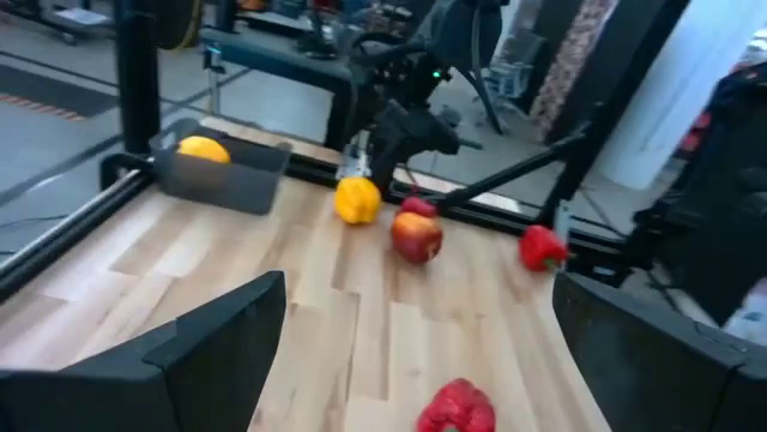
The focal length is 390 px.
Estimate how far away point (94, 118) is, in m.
2.412
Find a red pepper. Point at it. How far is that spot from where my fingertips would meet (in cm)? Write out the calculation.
Where the fingertips would meet: at (422, 287), depth ≈ 11.0 cm
Red pepper: at (459, 412), depth ≈ 36.7 cm
Forward = object depth - fingertip depth = 36.7 - 11.0 = 25.7 cm
Right of the fingertips ≈ 5.9 cm
Down from the fingertips ≈ 16.4 cm
Straight-line distance = √(forward² + right² + down²) = √(25.7² + 5.9² + 16.4²) = 31.1 cm
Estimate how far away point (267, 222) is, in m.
0.625
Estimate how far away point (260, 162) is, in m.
0.712
